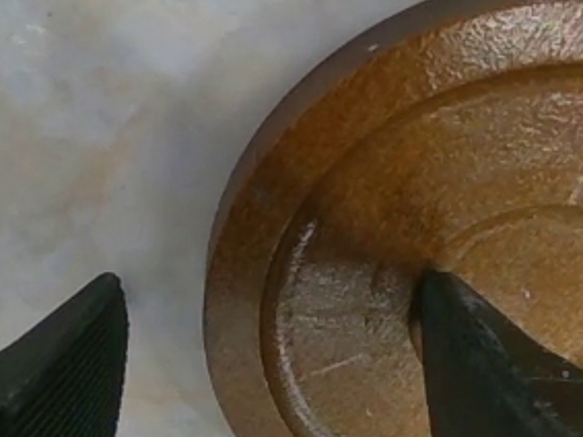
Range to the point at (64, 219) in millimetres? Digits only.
145
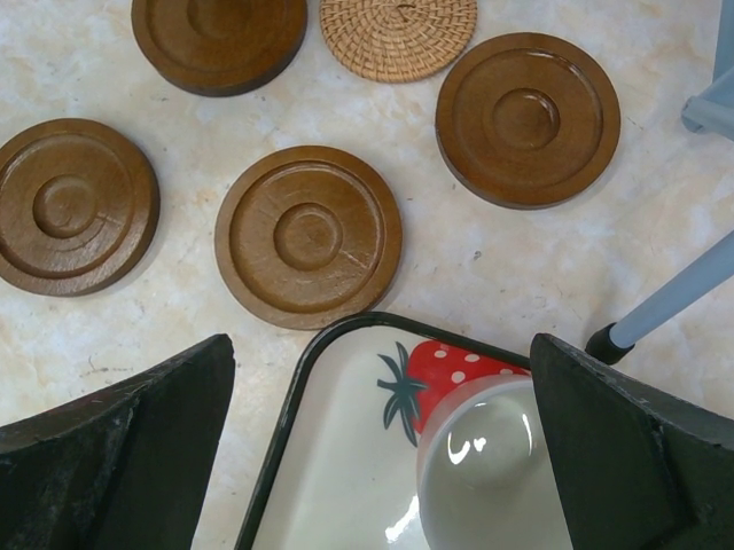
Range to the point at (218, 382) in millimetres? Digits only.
136
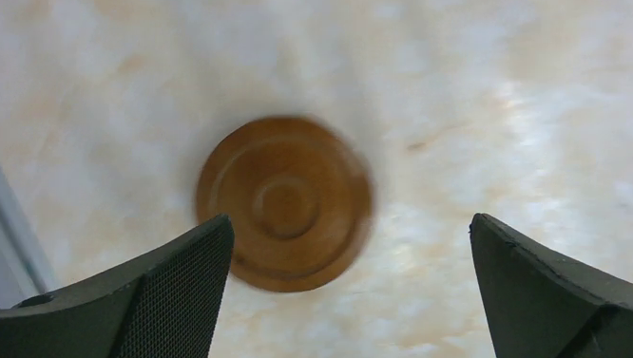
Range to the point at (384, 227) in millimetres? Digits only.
265
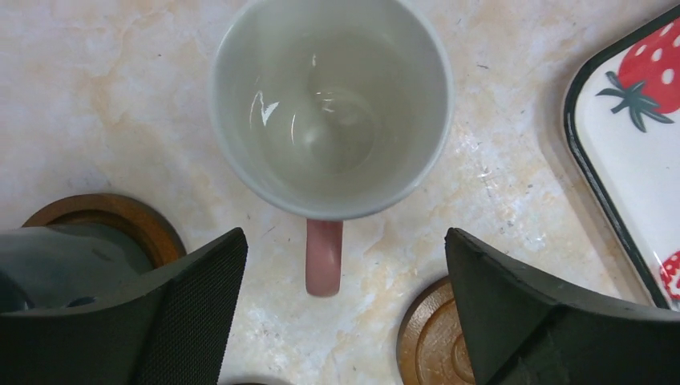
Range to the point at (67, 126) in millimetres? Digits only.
218
